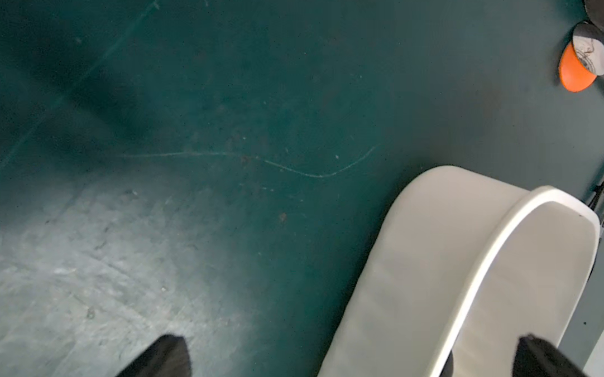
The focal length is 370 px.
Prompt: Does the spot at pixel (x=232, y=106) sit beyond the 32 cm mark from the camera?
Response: No

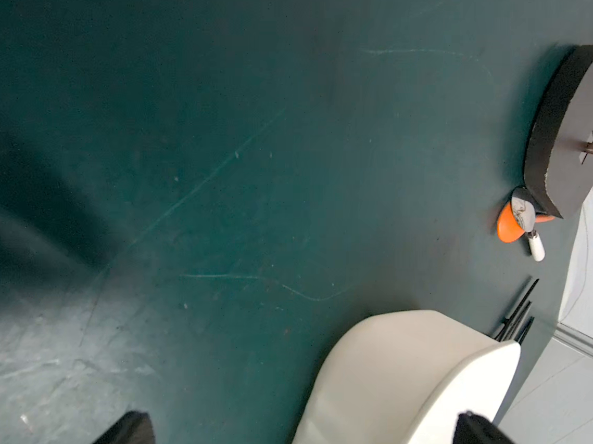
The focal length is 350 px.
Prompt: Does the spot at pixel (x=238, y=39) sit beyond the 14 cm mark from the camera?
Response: No

